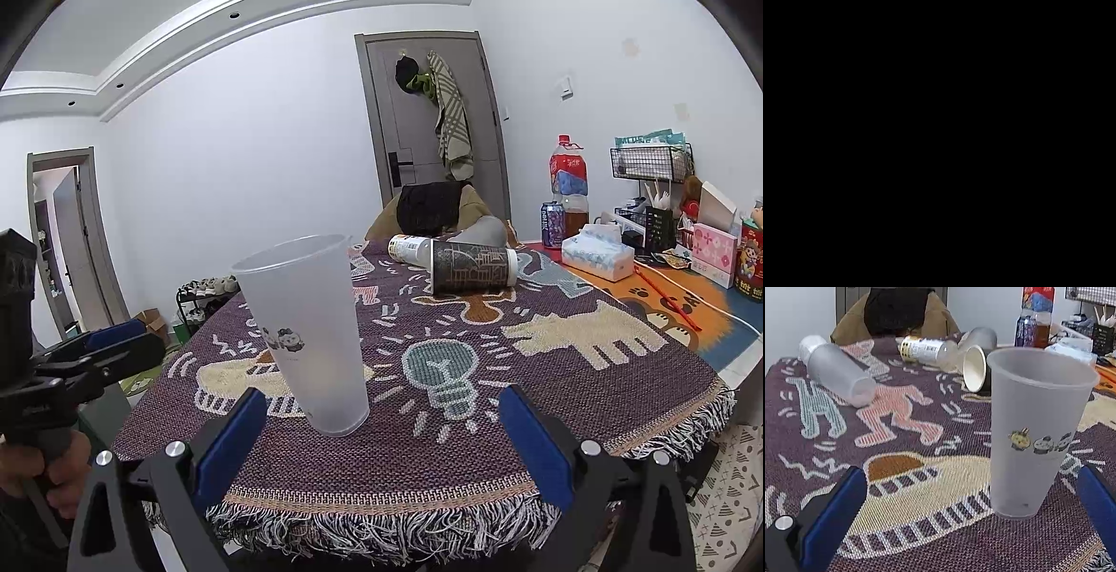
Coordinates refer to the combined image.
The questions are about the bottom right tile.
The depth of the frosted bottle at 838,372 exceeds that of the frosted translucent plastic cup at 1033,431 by 10.1 inches.
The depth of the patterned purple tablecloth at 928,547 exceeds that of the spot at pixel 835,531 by 5.4 inches.
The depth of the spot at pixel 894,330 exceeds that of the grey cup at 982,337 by 19.6 inches.
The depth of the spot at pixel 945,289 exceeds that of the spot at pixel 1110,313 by 46.8 inches.
